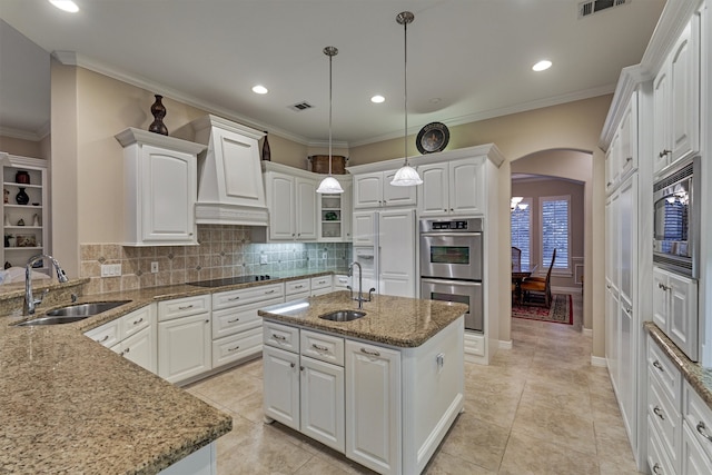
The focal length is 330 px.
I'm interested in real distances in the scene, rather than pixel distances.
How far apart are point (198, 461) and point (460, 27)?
295 cm

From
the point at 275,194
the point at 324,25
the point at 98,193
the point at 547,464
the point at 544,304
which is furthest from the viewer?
the point at 544,304

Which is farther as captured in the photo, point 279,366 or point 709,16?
point 279,366

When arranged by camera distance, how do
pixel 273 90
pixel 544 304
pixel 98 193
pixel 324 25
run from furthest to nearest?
pixel 544 304 → pixel 273 90 → pixel 98 193 → pixel 324 25

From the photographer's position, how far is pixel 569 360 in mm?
3629

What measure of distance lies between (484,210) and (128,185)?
3.52 meters

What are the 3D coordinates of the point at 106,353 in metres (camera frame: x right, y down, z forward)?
(-1.09, 0.50, 1.42)

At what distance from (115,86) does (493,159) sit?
153 inches

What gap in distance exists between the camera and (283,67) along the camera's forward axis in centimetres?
302

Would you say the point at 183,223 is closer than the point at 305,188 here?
Yes

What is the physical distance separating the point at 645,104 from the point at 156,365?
4.01 metres

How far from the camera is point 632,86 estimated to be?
2.03 m

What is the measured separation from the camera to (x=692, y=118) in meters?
1.36

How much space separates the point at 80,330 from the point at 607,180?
4.40m

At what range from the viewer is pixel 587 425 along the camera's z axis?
242 cm

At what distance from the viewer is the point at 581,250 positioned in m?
7.77

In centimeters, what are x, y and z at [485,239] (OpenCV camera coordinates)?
(139, 2, 351)

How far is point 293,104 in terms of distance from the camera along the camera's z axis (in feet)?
12.6

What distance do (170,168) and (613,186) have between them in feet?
13.2

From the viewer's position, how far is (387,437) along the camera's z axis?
179 centimetres

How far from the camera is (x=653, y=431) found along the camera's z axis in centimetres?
176

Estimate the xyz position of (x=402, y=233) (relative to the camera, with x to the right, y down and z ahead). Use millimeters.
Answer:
(566, -55, 4000)

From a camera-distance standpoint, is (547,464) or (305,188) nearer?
(547,464)
